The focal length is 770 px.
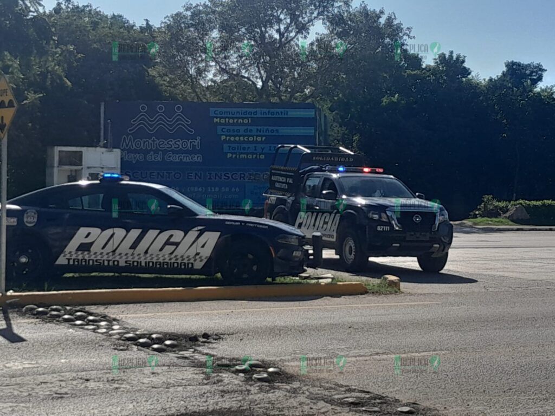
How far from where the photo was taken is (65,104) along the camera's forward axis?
3756 centimetres

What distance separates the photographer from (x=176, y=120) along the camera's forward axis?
26703 mm

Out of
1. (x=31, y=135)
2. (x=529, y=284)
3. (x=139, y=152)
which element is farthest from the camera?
(x=31, y=135)

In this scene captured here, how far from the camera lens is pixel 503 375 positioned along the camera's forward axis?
679 cm

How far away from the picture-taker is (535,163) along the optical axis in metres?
46.0

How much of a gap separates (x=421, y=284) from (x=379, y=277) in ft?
3.17

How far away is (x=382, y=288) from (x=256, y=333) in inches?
145

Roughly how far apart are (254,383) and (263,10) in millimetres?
36562

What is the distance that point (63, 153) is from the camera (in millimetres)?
24250

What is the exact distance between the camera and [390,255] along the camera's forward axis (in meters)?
14.2

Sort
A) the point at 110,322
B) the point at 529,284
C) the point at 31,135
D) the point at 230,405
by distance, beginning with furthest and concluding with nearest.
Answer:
the point at 31,135
the point at 529,284
the point at 110,322
the point at 230,405

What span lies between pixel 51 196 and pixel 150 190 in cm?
142

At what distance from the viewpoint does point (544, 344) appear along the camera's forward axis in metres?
8.10

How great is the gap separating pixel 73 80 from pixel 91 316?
108 feet

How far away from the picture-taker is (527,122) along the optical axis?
46.2m

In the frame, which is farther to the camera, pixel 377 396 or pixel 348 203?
pixel 348 203

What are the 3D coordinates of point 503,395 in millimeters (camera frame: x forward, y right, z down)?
(6184, 1809, 1497)

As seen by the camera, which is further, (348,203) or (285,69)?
(285,69)

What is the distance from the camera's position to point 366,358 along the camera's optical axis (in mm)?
7270

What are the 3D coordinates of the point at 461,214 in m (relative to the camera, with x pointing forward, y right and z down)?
(44.31, 10.54, 0.36)

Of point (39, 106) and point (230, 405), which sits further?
point (39, 106)

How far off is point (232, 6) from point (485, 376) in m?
36.7

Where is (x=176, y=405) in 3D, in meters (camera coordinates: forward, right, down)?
(5.64, -0.74, 1.44)
